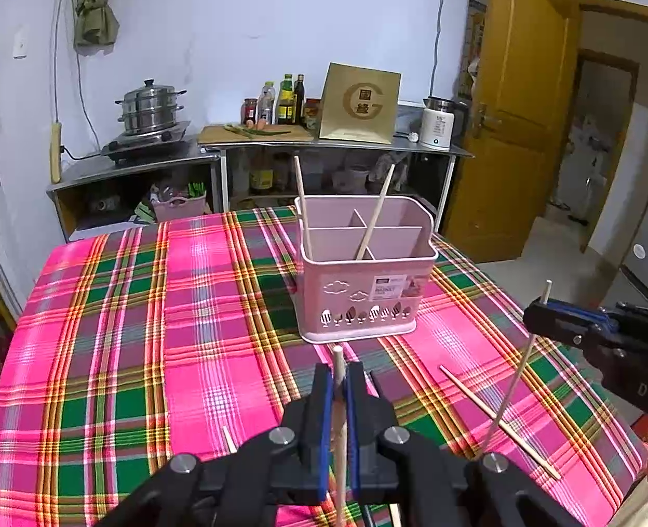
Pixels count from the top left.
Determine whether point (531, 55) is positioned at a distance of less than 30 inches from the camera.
no
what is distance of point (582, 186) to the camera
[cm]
Somewhere near 292.9 centimeters.
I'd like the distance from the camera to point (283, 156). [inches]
About 57.9 inches from the camera.
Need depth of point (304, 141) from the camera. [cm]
About 112.3 centimeters from the camera.
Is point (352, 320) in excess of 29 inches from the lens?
no
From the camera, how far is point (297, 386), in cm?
30.2 centimeters.
